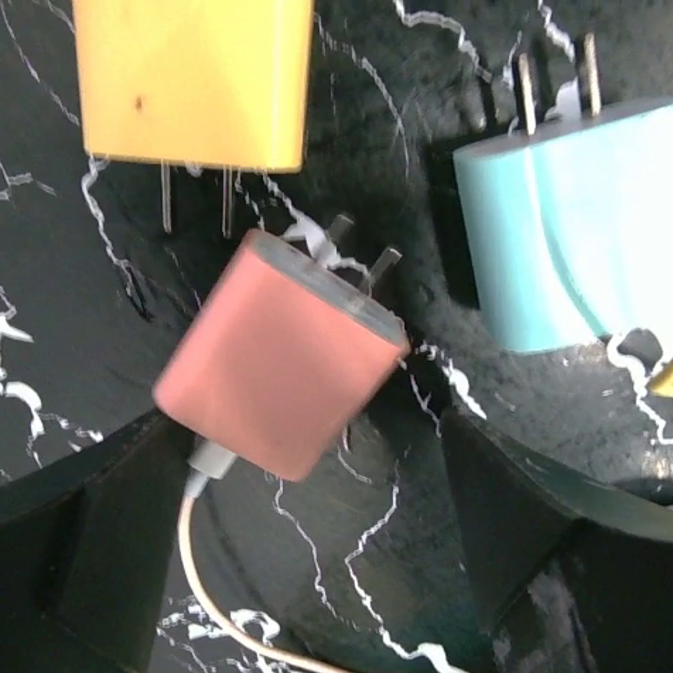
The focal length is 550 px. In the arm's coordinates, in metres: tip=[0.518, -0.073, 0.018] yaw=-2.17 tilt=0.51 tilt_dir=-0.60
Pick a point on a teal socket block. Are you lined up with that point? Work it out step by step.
Teal socket block: pixel (577, 205)
Going straight down, the gripper lands at: (320, 415)
Offset right in the image ≈ 0.048 m
Offset up in the image ≈ 0.059 m
Image right, in the arm's axes = (cos(yaw), sin(yaw)) = (cos(-2.17), sin(-2.17)) = (-0.564, -0.826)
Image up, in the arm's axes = (-sin(yaw), cos(yaw)) = (0.826, -0.564)
Move = offset right × image right + offset up × image up = 0.048 × (-0.564, -0.826) + 0.059 × (0.826, -0.564) = (0.022, -0.073) m
New position = tip + move = (0.518, -0.073) + (0.022, -0.073) = (0.540, -0.146) m
Distance to move = √(0.022² + (-0.073)²) = 0.076 m
Lined up (within 0.02 m)? 0.076 ≥ 0.02, so no
